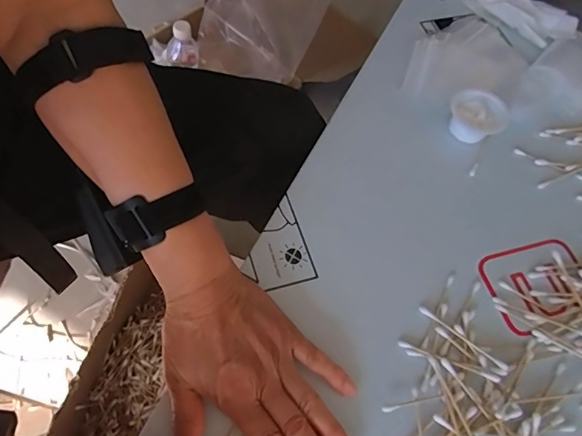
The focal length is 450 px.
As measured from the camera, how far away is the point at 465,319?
36.8cm

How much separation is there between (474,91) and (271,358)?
324mm

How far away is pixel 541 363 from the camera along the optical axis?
363 mm

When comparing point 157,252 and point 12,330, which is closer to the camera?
point 157,252

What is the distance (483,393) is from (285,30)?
33.04 inches

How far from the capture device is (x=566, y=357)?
0.366 metres

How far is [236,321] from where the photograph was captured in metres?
0.314

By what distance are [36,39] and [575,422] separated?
0.448 meters

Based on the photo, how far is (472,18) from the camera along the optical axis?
53.1 cm

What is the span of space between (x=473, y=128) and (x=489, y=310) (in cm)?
17.2

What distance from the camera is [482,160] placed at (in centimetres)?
44.5

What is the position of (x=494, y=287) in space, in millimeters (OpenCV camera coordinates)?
(168, 58, 389)

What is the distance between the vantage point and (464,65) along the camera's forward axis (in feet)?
1.579

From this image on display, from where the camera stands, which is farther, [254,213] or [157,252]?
[254,213]

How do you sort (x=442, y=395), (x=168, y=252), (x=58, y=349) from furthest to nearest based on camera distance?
(x=58, y=349), (x=442, y=395), (x=168, y=252)

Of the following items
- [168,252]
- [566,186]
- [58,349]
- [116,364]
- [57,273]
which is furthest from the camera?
[58,349]

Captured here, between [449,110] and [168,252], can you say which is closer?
[168,252]

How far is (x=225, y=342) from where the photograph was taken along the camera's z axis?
302 mm

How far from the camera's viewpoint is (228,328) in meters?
0.309

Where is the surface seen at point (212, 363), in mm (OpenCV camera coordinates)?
(-54, 99, 296)

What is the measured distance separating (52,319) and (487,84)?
0.735 m

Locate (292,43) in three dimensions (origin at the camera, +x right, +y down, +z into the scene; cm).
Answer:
(0.0, -37.3, 96.1)

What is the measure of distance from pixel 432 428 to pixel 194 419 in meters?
0.169
